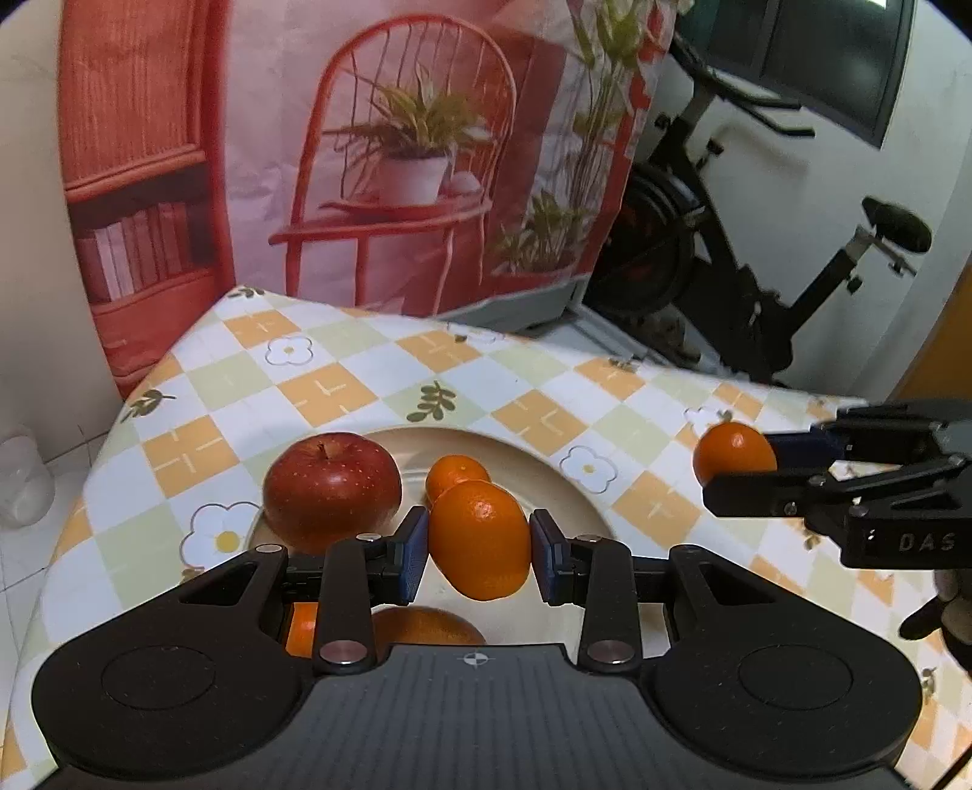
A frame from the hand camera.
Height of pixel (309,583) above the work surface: 12.3 cm
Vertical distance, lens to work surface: 21.8 cm
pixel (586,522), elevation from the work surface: 2.0 cm
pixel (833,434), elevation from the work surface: 13.6 cm
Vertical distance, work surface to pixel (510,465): 2.1 cm
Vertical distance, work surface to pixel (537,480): 2.1 cm
